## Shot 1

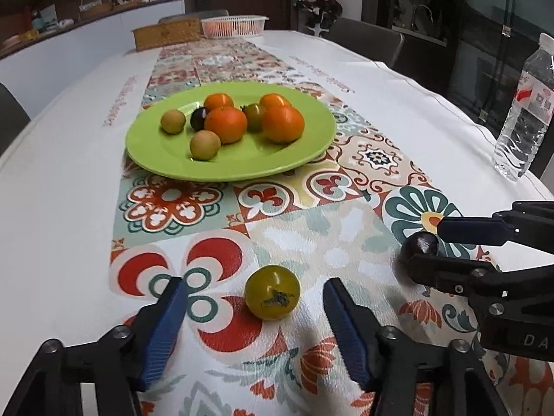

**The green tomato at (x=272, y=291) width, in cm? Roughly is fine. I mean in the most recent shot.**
Around 3 cm

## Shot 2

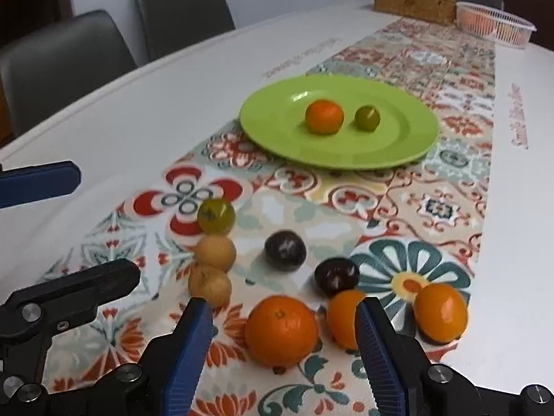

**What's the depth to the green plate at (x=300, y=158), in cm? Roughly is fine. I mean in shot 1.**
Around 20 cm

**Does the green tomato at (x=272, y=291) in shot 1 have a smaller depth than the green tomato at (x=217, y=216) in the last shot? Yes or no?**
Yes

